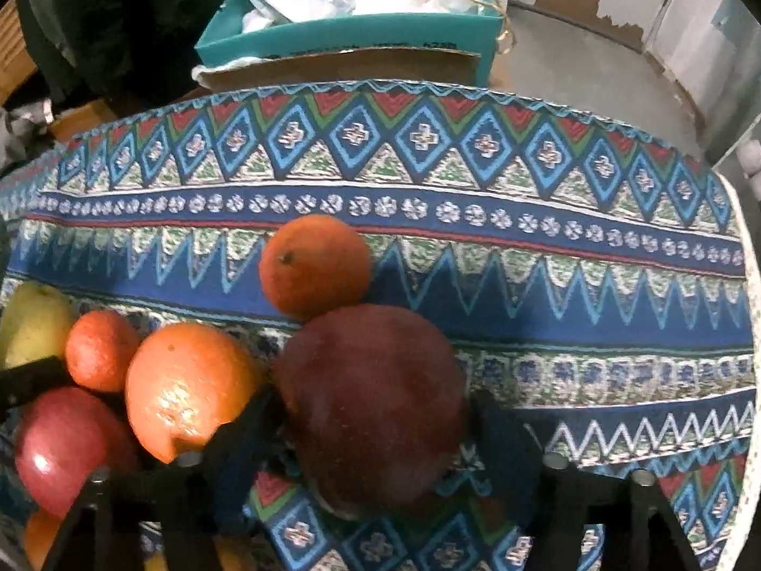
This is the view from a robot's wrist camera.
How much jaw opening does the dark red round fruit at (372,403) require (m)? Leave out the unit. 0.059
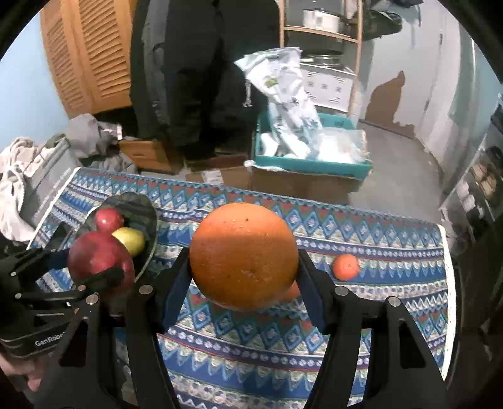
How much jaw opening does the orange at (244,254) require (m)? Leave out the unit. 0.059
